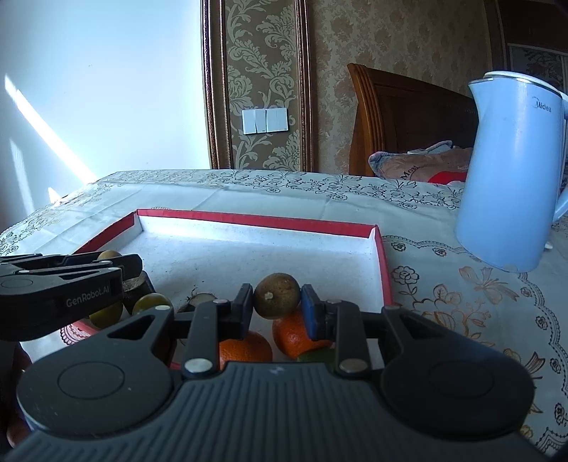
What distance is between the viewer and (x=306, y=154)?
104.7 cm

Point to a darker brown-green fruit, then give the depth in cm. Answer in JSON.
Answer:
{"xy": [277, 295], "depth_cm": 13.4}

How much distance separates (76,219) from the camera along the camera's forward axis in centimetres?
40.9

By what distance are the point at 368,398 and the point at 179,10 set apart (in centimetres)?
106.7

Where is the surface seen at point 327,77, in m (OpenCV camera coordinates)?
(0.220, -0.631, 0.997)

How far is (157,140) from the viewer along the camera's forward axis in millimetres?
845

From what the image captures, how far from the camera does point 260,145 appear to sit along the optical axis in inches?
37.34

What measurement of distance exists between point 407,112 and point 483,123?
1.062 meters

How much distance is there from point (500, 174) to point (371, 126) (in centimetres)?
89.3

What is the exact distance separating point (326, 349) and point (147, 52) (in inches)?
39.16

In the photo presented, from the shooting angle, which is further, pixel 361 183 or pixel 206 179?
pixel 206 179

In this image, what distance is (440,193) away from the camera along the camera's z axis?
1.472 ft

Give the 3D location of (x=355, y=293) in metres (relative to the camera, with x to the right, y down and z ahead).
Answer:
(0.071, 0.061, 0.223)

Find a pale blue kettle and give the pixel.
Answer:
(511, 178)

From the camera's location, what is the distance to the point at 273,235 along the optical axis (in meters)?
0.296

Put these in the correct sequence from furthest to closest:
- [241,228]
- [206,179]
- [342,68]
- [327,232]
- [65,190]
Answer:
[342,68] → [65,190] → [206,179] → [241,228] → [327,232]

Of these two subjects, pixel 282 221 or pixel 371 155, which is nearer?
pixel 282 221

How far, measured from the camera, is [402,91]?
1088 millimetres

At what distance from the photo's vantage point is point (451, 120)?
1.292m
